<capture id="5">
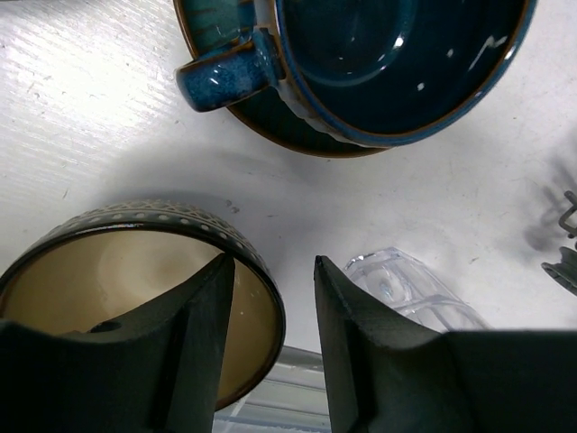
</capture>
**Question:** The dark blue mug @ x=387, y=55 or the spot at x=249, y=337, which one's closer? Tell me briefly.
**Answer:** Going with the dark blue mug @ x=387, y=55.

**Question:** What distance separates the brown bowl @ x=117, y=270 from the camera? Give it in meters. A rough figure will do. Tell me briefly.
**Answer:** That's 0.18 meters.

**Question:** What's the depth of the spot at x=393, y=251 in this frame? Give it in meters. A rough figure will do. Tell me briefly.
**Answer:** The spot at x=393, y=251 sits about 0.22 meters away.

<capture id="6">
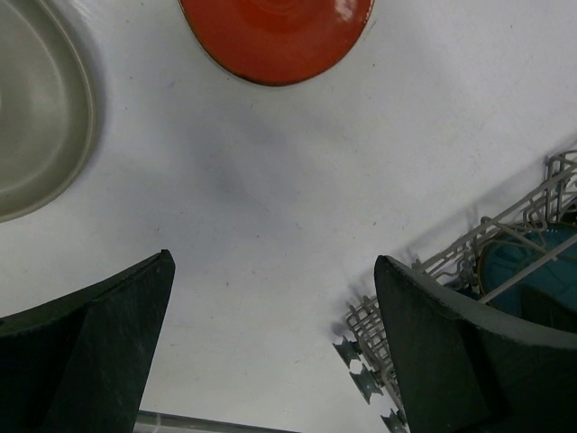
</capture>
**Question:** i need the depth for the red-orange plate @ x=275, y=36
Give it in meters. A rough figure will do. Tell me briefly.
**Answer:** Its depth is about 0.20 meters.

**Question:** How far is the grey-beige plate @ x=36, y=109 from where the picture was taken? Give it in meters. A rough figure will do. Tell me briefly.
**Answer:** 0.19 meters.

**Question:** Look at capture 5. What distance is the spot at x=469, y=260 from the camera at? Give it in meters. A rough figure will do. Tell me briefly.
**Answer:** 0.23 meters from the camera.

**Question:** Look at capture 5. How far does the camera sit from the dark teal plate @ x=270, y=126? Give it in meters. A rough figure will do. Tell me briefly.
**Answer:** The dark teal plate @ x=270, y=126 sits about 0.15 meters away.

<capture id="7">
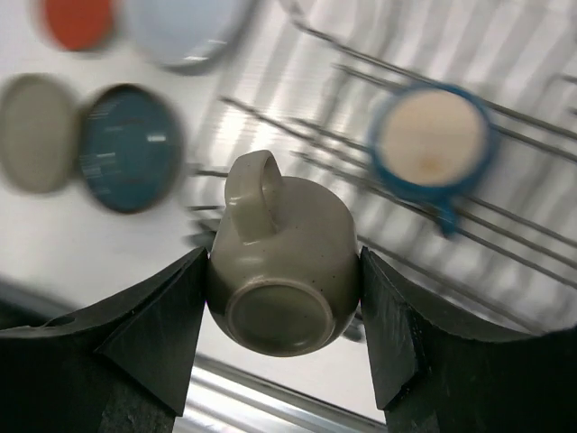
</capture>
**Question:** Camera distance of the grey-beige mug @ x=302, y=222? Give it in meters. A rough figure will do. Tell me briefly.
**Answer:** I'd say 0.13 meters.

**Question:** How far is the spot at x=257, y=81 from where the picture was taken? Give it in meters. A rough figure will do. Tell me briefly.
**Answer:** Estimated at 0.34 meters.

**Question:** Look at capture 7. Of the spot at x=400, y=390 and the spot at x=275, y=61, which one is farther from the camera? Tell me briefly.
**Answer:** I'd go with the spot at x=275, y=61.

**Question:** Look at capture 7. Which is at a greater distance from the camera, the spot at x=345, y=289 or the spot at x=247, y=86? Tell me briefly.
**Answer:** The farther one is the spot at x=247, y=86.

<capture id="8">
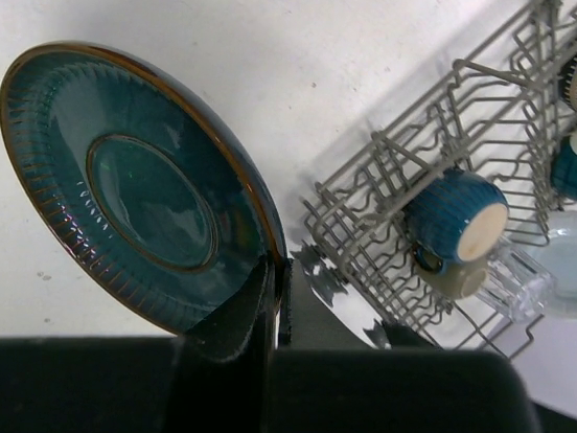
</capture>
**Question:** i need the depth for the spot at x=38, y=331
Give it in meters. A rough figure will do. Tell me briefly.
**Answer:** I'd say 0.29 meters.

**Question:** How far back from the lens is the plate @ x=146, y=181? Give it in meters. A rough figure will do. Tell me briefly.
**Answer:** 0.18 meters.

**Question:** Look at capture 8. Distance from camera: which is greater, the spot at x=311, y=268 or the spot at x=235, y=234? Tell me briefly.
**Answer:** Probably the spot at x=311, y=268.

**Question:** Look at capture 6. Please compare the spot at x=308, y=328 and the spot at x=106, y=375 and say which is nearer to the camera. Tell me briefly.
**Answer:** The spot at x=106, y=375 is in front.

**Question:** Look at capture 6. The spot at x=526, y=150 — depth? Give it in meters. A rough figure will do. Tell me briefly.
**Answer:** Maybe 0.35 meters.

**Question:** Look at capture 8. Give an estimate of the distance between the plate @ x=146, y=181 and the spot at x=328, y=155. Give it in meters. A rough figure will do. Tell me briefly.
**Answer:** It's about 0.18 meters.

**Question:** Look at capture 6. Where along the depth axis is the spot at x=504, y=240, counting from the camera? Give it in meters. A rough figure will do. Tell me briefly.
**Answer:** Roughly 0.39 meters from the viewpoint.

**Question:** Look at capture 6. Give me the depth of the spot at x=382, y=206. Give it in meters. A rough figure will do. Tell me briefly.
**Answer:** 0.32 meters, roughly.

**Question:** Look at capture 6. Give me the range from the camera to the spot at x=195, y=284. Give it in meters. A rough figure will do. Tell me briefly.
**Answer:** 0.29 meters, roughly.

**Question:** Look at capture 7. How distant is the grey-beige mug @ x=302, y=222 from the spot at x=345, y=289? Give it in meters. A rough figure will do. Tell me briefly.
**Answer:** Approximately 0.03 meters.

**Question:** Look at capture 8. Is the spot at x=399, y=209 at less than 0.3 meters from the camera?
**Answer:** nope

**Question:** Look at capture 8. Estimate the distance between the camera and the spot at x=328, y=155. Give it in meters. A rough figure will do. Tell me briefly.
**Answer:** 0.33 meters.

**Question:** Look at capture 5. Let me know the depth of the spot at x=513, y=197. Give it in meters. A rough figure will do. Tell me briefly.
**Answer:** It's 0.21 meters away.

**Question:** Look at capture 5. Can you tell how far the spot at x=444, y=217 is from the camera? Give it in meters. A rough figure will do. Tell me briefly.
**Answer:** 0.21 meters or so.

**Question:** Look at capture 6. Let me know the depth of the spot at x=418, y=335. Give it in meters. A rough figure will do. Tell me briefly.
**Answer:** Roughly 0.10 meters.

